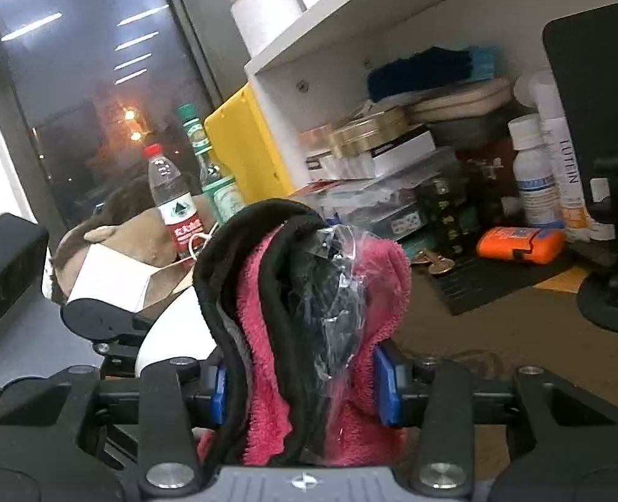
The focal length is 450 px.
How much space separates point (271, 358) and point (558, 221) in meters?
0.313

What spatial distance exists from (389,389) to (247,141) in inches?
19.86

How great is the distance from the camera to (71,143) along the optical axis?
982 mm

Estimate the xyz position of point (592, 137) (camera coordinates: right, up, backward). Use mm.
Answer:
(152, 59, -207)

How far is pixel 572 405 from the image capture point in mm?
73

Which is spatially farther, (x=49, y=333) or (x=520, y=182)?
(x=520, y=182)

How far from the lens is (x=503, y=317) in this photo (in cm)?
27.7

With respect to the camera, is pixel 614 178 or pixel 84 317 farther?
pixel 84 317

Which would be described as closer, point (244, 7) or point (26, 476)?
point (26, 476)

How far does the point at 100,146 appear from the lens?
101.1 centimetres

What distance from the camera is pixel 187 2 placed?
1.023 m

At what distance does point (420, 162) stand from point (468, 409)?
336 mm

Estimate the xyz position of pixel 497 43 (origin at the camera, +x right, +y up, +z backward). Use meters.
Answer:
(0.180, 0.196, -0.381)

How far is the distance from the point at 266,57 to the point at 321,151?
0.112 meters

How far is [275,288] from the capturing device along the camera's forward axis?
4.25 inches

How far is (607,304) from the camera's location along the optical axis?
0.228 meters

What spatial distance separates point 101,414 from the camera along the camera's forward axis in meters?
0.082

